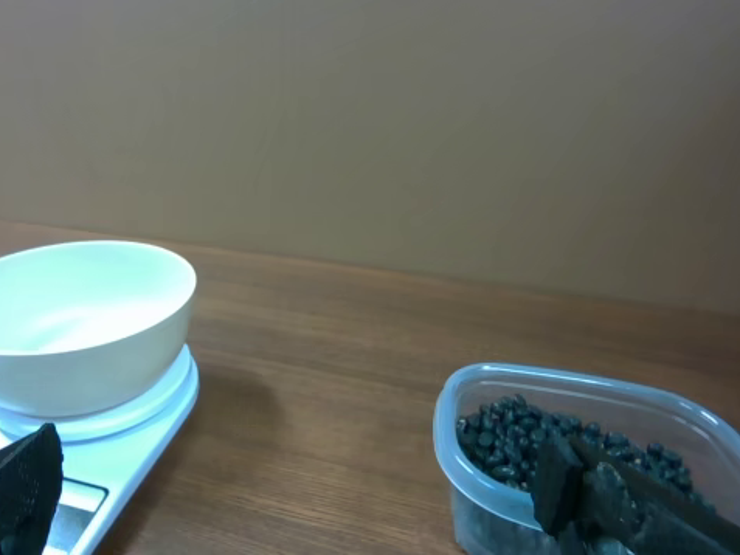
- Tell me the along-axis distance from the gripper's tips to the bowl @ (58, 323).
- Around 27.7 cm.
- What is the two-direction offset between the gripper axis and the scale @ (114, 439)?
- 12.5 cm to the left, 15.9 cm down.
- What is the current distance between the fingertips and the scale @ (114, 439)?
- Around 26.8 cm.
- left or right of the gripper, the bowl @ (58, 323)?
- Left.
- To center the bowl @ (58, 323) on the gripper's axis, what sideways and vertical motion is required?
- 20.2 cm to the left, 13.2 cm down.
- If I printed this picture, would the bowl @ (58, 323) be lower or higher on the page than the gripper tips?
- Higher.
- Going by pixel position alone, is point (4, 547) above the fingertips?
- No.
